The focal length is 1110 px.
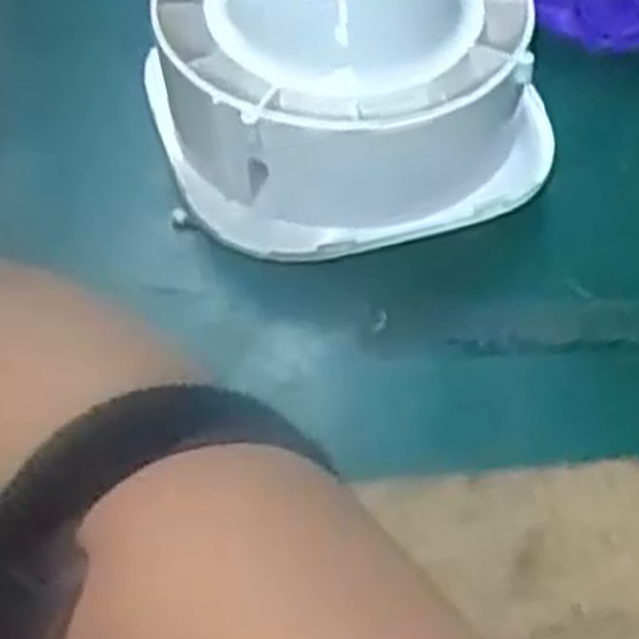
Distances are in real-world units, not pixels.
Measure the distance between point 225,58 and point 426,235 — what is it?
88 mm

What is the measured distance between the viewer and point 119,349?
257mm

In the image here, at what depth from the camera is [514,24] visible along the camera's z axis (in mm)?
392

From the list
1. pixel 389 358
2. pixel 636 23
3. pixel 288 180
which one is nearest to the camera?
pixel 389 358

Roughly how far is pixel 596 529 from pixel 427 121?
14.0 centimetres

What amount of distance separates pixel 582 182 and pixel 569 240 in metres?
0.04

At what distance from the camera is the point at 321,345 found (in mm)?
363

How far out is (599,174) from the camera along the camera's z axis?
0.42 metres

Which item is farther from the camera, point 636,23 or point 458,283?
point 636,23

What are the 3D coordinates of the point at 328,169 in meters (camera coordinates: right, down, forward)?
(0.003, -0.050, 0.381)

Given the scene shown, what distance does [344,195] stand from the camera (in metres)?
0.40

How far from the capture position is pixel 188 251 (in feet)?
1.31

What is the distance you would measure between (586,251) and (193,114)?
0.466 ft

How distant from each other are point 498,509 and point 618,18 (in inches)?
9.33

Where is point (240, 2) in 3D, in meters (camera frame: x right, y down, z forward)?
(-0.025, -0.104, 0.386)

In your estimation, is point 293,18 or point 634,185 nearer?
point 293,18

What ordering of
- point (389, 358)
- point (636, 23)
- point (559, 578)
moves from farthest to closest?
point (636, 23)
point (389, 358)
point (559, 578)

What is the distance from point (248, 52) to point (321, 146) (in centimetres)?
4.3

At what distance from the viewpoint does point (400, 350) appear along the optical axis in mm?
356

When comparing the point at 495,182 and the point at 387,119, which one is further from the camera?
the point at 495,182

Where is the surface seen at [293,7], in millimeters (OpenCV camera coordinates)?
(-8, -99, 370)

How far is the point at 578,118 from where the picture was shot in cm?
44.8

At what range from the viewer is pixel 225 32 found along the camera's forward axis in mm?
388
